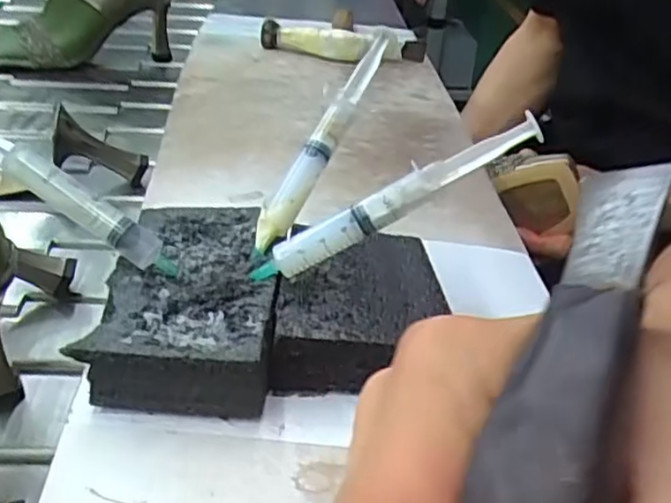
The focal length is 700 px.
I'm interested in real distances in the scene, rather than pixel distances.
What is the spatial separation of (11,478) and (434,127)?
427mm

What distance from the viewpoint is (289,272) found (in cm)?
33.7

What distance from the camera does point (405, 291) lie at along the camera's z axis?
1.134 feet

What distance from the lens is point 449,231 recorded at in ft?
1.483

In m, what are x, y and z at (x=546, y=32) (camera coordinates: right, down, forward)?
(0.258, -0.267, 0.857)

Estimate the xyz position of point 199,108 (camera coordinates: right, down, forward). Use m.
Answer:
(-0.115, -0.120, 0.591)

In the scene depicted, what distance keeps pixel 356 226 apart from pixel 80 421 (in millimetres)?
148

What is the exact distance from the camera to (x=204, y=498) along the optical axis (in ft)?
0.902

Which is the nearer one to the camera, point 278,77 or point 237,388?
point 237,388

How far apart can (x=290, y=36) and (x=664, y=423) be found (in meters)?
0.670

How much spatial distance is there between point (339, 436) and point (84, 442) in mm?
108

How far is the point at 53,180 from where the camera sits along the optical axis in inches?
13.24

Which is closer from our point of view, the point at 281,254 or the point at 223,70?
the point at 281,254

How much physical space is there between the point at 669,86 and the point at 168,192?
1.557ft

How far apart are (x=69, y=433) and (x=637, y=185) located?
0.244 m

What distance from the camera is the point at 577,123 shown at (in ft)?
2.595

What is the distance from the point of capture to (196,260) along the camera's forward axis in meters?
0.359

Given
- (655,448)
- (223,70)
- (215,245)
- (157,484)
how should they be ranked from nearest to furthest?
(655,448)
(157,484)
(215,245)
(223,70)

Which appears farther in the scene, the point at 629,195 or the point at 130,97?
the point at 130,97

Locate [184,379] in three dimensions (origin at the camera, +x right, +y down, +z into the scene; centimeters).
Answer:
(-6.4, 5.4, 29.5)

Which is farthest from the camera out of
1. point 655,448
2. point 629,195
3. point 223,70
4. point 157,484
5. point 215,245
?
point 223,70

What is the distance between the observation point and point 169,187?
19.04 inches

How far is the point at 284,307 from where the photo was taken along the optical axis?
0.325 m
